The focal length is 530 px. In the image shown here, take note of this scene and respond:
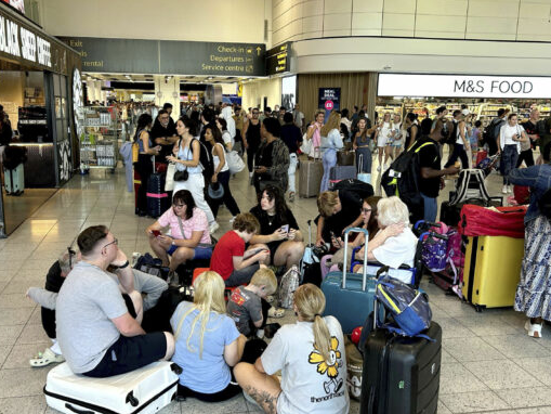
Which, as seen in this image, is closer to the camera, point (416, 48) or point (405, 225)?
point (405, 225)

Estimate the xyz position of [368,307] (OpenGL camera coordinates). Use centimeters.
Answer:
(72, -78, -408)

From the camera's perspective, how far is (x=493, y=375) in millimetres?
4082

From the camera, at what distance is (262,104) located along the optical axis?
25536mm

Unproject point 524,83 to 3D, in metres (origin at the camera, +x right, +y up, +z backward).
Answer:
(9.39, 4.63, -20.05)

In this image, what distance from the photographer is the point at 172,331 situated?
3611 mm

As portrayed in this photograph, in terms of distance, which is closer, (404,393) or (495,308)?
(404,393)

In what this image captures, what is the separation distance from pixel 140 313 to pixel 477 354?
2.80 metres

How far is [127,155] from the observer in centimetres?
1128

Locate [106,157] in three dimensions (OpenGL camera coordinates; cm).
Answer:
(-485, 141, -1500)

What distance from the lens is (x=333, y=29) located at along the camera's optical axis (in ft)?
61.8

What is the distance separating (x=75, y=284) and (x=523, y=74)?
20310 mm

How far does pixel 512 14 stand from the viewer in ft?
62.8

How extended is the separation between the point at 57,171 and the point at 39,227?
4168 millimetres

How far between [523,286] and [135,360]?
351cm

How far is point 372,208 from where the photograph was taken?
5147 mm

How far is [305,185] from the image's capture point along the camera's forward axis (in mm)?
11481

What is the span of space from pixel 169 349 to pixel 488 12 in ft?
63.5

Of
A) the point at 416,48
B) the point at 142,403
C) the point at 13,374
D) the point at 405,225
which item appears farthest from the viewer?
the point at 416,48

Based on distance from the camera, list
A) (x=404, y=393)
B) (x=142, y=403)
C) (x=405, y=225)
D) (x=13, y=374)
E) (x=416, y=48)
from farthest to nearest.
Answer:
(x=416, y=48)
(x=405, y=225)
(x=13, y=374)
(x=142, y=403)
(x=404, y=393)

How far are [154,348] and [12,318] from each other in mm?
2260

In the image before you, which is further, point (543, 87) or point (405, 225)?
point (543, 87)

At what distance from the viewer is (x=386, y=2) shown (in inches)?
724
